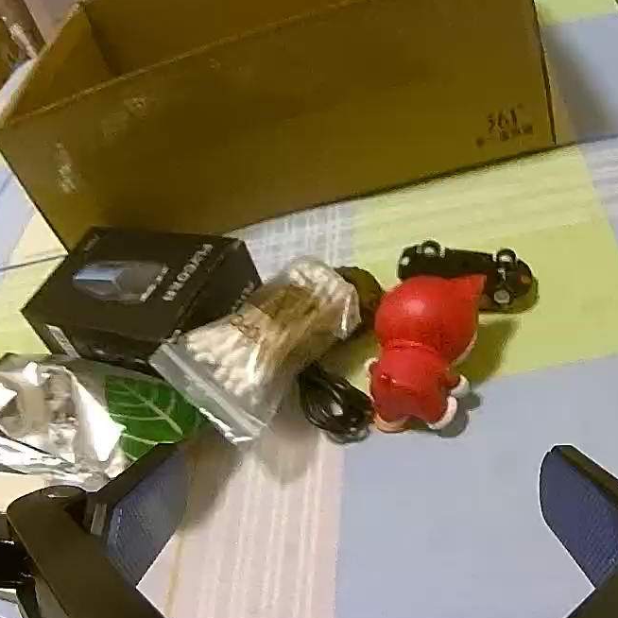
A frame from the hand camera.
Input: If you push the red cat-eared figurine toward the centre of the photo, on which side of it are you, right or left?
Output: Right.
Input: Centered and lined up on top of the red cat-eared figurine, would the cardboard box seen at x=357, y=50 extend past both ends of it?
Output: Yes.
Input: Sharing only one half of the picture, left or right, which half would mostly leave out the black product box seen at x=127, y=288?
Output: Right.
